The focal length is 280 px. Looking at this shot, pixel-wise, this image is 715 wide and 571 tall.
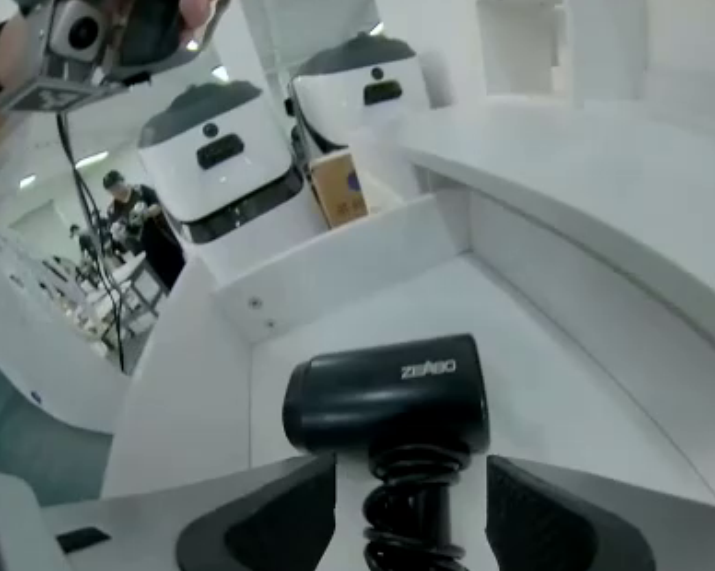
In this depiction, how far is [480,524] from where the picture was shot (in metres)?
0.110

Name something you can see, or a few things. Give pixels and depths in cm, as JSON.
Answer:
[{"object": "black hair dryer", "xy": [386, 396], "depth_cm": 13.0}, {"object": "open drawer", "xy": [354, 302], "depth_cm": 30.7}]

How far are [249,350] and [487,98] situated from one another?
28.92 inches

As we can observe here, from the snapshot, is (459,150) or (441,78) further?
(441,78)

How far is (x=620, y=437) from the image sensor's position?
10.8 centimetres

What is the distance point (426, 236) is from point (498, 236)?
78mm

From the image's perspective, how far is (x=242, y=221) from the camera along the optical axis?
3.313ft

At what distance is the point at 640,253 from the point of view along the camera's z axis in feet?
0.265

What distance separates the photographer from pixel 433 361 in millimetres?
133

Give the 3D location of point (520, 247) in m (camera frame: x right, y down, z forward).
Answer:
(0.138, -0.036, 0.214)

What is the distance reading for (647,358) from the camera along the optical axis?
0.105 meters

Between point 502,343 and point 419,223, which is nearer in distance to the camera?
point 502,343

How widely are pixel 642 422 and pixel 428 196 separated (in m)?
0.270

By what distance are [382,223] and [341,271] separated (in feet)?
0.210

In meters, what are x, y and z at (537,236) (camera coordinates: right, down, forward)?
(0.136, -0.042, 0.187)

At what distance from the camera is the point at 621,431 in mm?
109

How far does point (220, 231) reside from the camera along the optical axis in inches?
39.00

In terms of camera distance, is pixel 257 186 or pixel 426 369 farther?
pixel 257 186
